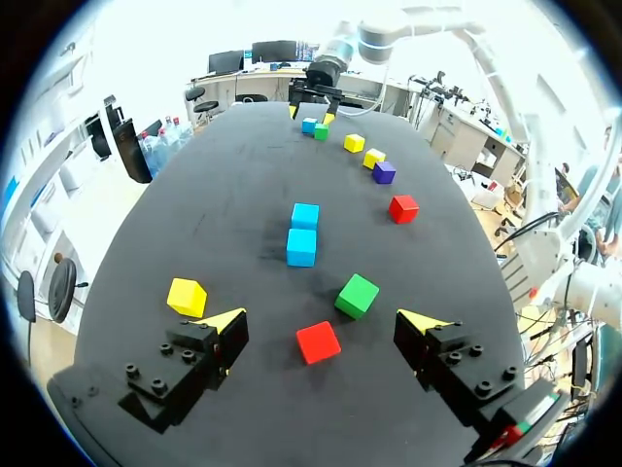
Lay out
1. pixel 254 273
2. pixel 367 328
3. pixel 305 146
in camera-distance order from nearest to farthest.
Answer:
pixel 367 328
pixel 254 273
pixel 305 146

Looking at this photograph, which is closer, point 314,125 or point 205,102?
point 314,125

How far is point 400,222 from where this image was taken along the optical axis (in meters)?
0.288

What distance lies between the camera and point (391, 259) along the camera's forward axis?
250 mm

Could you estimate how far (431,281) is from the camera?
0.765ft

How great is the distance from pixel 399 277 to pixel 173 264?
28.5 centimetres

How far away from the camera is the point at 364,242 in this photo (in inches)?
10.32

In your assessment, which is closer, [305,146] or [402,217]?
[402,217]

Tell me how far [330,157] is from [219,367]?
0.398m

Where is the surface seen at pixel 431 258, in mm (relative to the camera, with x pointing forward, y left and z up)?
(256, -155, -28)

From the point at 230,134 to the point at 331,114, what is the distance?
0.857 ft

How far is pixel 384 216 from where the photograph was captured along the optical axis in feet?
0.975

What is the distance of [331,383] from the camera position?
0.507ft

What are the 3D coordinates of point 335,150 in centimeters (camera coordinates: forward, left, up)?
(41.3, -3.3, 18.9)

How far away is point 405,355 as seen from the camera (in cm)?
8.5

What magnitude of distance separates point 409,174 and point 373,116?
392 mm

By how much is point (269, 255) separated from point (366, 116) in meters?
0.632

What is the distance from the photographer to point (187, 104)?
5.947 ft

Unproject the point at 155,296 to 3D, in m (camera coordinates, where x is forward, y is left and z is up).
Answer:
(0.179, 0.198, -0.070)

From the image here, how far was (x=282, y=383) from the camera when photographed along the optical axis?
150 mm

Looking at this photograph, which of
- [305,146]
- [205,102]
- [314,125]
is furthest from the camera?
[205,102]

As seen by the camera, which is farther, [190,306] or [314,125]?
[314,125]

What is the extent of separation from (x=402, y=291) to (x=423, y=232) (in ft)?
0.376
